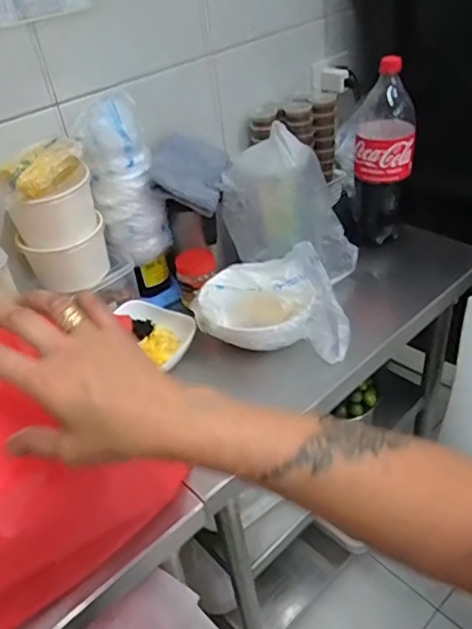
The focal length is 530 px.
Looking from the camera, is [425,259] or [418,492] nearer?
[418,492]

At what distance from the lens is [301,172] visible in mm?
774

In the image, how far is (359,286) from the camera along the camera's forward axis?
3.322 ft

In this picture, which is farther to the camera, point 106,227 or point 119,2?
point 119,2

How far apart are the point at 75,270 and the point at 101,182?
137 mm

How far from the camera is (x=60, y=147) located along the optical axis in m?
0.690

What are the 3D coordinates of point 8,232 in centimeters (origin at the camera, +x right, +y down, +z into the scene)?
(-31.9, -11.5, 74.0)

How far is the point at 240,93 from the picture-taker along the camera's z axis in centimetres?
101.9

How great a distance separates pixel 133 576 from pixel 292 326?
37.5cm

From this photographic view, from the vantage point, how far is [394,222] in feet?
3.203

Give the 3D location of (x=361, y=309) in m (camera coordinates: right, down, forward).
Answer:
(0.240, -0.010, 1.012)

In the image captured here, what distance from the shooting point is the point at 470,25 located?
34.23 inches

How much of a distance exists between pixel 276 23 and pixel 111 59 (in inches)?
15.38

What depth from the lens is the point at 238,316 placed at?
78.0 centimetres

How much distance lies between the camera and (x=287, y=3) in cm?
112.7

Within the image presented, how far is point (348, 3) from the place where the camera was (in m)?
1.061

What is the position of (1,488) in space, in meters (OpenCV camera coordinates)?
(-0.167, 0.124, 0.371)

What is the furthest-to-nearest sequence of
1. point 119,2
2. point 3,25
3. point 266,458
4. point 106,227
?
point 119,2 > point 106,227 > point 3,25 > point 266,458

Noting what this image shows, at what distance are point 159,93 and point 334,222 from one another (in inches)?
15.44

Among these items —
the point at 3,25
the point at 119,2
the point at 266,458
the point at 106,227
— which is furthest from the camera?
the point at 119,2

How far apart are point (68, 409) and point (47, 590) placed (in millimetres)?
306

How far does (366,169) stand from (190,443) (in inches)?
28.77

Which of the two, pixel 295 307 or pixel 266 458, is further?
pixel 295 307
